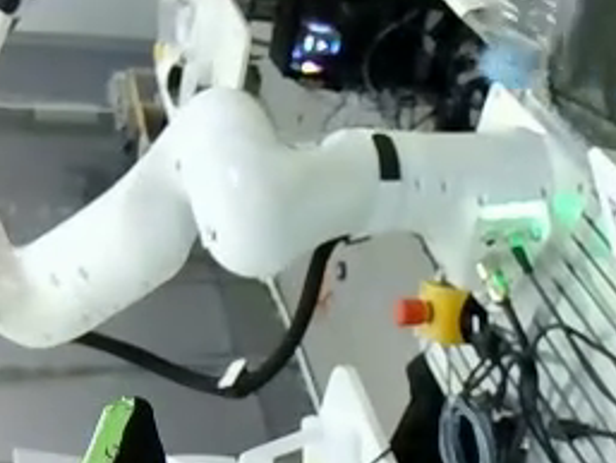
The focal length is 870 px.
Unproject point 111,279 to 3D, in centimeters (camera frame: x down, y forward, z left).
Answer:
(4.6, 82.3, 18.9)

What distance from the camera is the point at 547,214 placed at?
87.8 centimetres

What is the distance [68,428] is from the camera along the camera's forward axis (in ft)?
12.387

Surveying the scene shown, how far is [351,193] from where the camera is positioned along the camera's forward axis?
0.833 metres

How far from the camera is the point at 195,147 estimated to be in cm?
79.4

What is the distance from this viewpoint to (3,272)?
2.636ft

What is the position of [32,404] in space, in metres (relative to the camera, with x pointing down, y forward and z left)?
(0.789, 3.801, 1.265)

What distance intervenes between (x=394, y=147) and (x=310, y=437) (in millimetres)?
539

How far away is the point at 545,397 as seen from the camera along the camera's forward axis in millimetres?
899

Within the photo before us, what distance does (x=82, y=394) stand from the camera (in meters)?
3.939

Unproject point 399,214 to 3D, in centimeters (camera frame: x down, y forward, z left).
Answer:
(-1.7, 87.6, -9.2)

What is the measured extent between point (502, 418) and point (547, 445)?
0.252 ft

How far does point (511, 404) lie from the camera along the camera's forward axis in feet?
3.117

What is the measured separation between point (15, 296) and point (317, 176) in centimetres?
31.2

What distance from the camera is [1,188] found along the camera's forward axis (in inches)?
183.73
